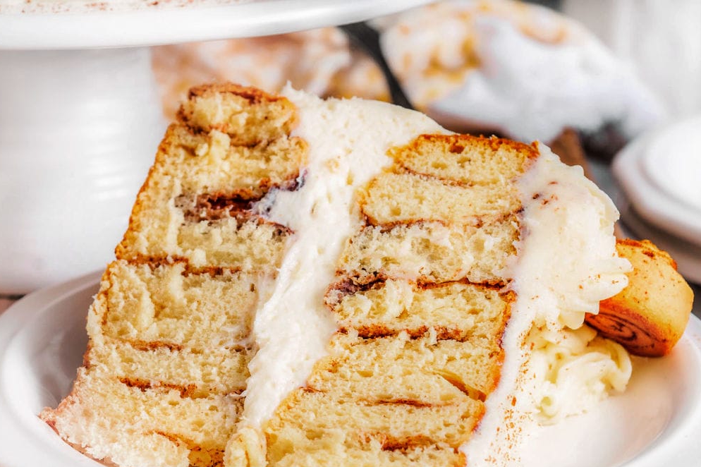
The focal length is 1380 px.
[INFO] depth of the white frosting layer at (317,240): 14.8 inches
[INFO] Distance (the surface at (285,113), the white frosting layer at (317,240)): 1.8 inches
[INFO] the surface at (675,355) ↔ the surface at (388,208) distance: 3.5 inches
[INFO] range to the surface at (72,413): 14.1 inches
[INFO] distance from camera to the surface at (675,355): 14.9 inches
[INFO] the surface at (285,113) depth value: 15.7 inches
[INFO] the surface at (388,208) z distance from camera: 15.0 inches
